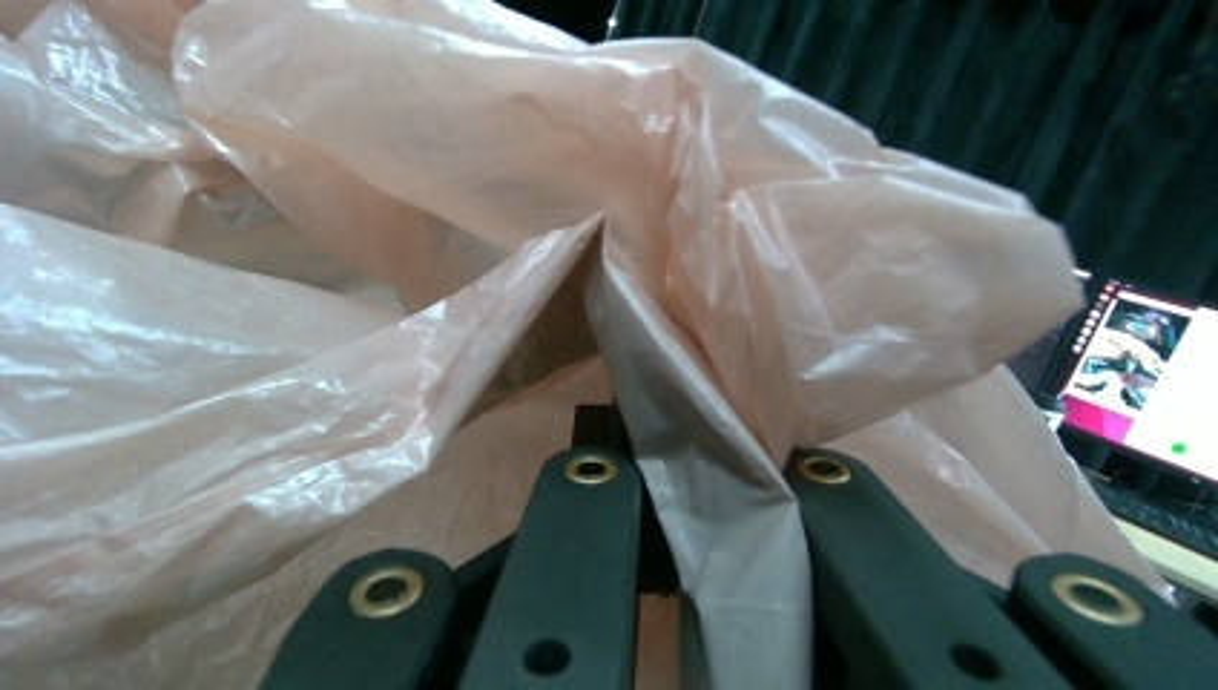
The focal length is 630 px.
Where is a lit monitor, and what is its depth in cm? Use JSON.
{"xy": [1141, 375], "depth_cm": 135.8}
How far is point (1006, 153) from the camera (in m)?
1.74
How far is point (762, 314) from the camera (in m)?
0.08
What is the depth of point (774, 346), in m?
0.08
